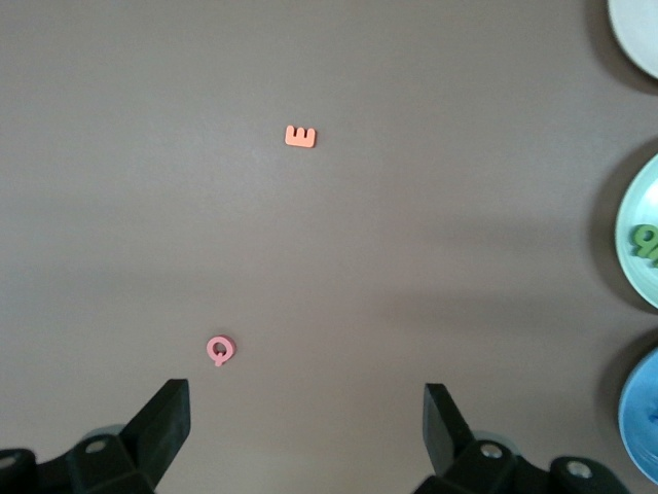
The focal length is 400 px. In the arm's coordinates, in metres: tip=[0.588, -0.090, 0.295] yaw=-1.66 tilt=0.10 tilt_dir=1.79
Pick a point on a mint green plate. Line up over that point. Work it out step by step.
Mint green plate: at (638, 210)
Where the gripper would land: (349, 274)
Offset right in the picture ≈ 0.303 m
Offset up in the picture ≈ 0.068 m
Picture right, in the arm's axes = (cos(yaw), sin(yaw)) = (cos(-1.66), sin(-1.66)) = (-0.089, -0.996)
Picture up, in the arm's axes = (-sin(yaw), cos(yaw)) = (0.996, -0.089)
Move = offset right · picture right + offset up · picture up = 0.303 · (-0.089, -0.996) + 0.068 · (0.996, -0.089) = (0.041, -0.308) m
Target = tip + move = (0.588, -0.090) + (0.041, -0.308) = (0.629, -0.398) m
Distance to move = √(0.041² + (-0.308)²) = 0.311 m
Already lined up (within 0.02 m)? 0.311 ≥ 0.02, so no
